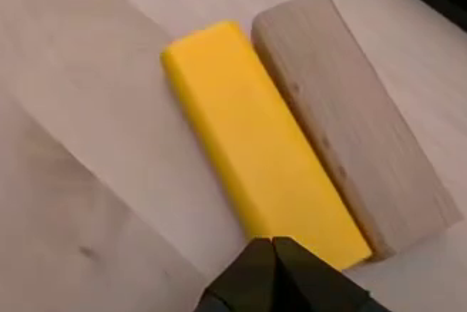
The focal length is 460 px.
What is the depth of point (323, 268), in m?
0.085
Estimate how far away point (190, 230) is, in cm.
12.8
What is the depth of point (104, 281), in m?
0.124
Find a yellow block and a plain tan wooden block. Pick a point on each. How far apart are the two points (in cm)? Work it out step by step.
Yellow block: at (289, 205), depth ≈ 11.7 cm
Plain tan wooden block: at (339, 101), depth ≈ 12.5 cm
Difference in the image plane ≈ 3.1 cm
Depth difference = 12.5 - 11.7 = 0.8 cm
Distance = sqrt(difference in the image plane^2 + depth difference^2) = sqrt(3.1^2 + 0.8^2) = 3.2 cm
